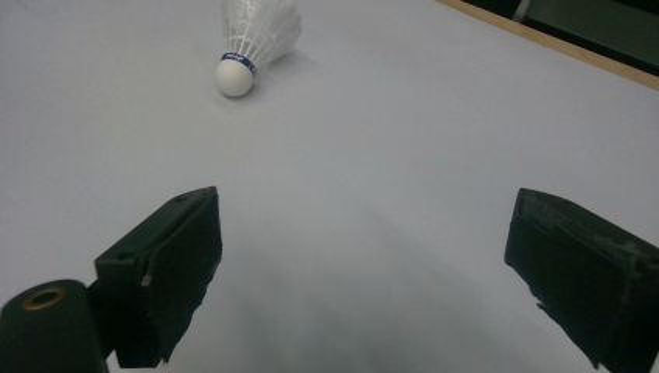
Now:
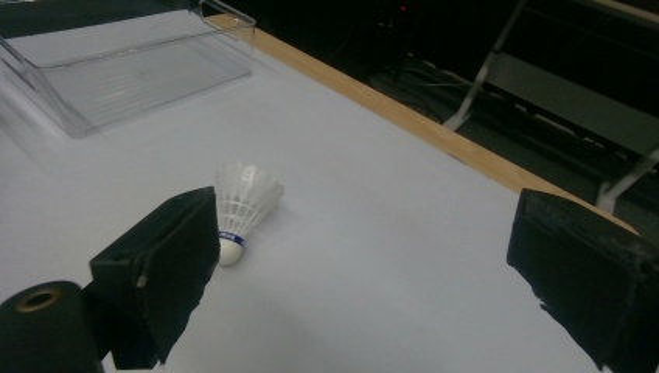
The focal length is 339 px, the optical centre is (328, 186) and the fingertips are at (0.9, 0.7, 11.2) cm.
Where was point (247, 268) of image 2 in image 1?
[258, 102]
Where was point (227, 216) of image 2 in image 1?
[234, 38]
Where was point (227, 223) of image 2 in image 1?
[234, 44]
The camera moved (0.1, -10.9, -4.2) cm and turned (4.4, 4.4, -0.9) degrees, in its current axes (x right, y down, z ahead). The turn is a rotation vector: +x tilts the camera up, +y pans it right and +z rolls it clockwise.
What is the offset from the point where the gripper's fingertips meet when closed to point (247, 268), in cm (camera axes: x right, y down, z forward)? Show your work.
In image 1: (258, 102)
Lens distortion: small
Without the rotation = (258, 102) rotated by (-4.4, -4.4, 0.9) degrees = (233, 127)
Shift in y = 127 - 268 = -141 px
Pixels from centre = 127 - 186 = -59 px
Depth = (focal length × move down - pixels from centre × move ahead) / shift = (339 × (-10.9) - (-59) × (-4.2)) / (-141) = (-3695.1 - 247.8) / (-141) = -3942.9 / (-141) = 28.0 cm
Right of the camera = (x - centre x) × depth / focal length = (247 - 328) × 28.0 / 339 = -6.7 cm
Down from the camera = (y - centre y) × depth / focal length = (268 - 186) × 28.0 / 339 = 6.8 cm
Offset = (right, down, depth) - fingertips = (-6.7, 6.8, 28.0) - (0.9, 0.7, 11.2) = (-7.6, 6.1, 16.8) cm
Would closing now pinch that exact spot? no
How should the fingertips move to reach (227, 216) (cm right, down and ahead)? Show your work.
In image 1: (234, 38)
Lens distortion: small
Without the rotation = (234, 38) rotated by (-4.4, -4.4, 0.9) degrees = (211, 63)
Shift in y = 63 - 216 = -153 px
Pixels from centre = 63 - 186 = -123 px
Depth = (focal length × move down - pixels from centre × move ahead) / shift = (339 × (-10.9) - (-123) × (-4.2)) / (-153) = (-3695.1 - 516.6) / (-153) = -4211.7 / (-153) = 27.5 cm
Right of the camera = (x - centre x) × depth / focal length = (227 - 328) × 27.5 / 339 = -8.2 cm
Down from the camera = (y - centre y) × depth / focal length = (216 - 186) × 27.5 / 339 = 2.4 cm
Offset = (right, down, depth) - fingertips = (-8.2, 2.4, 27.5) - (0.9, 0.7, 11.2) = (-9.1, 1.7, 16.3) cm
Would closing now pinch that exact spot? no
